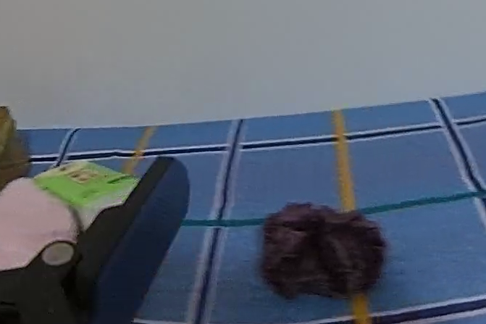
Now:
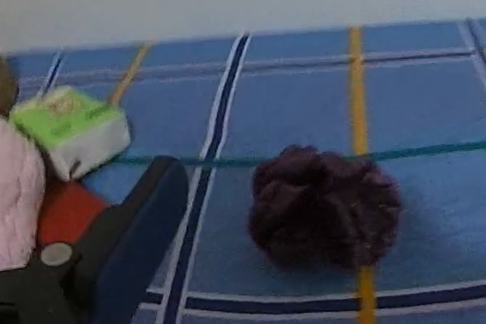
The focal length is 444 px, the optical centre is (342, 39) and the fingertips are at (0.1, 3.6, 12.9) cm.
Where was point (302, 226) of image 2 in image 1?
[305, 262]
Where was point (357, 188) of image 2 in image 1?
[350, 230]
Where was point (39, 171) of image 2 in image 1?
[71, 226]
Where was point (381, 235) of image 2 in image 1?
[371, 266]
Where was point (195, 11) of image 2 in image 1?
[196, 97]
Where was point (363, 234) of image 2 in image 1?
[356, 265]
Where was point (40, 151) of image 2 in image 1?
[71, 210]
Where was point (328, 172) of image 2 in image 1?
[325, 220]
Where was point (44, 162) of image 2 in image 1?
[75, 219]
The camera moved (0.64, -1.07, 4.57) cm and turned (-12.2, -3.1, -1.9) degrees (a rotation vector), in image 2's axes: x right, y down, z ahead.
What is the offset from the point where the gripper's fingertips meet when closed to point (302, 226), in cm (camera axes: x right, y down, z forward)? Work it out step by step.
In image 1: (305, 262)
Lens distortion: too large to triangulate
Depth ~ 15.9 cm
Right of the camera ~ -1.5 cm
Down from the camera ~ 7.1 cm
Offset = (right, down, depth) - fingertips = (-1.5, 7.1, 15.9) - (0.1, 3.6, 12.9) = (-1.6, 3.5, 3.0) cm
Between the fingers? no
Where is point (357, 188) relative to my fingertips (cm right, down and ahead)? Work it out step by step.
In image 1: (350, 230)
Lens distortion: too large to triangulate
Depth ~ 16.5 cm
Right of the camera ~ 0.6 cm
Down from the camera ~ 5.8 cm
Offset = (right, down, depth) - fingertips = (0.6, 5.8, 16.5) - (0.1, 3.6, 12.9) = (0.5, 2.2, 3.6) cm
Between the fingers? no
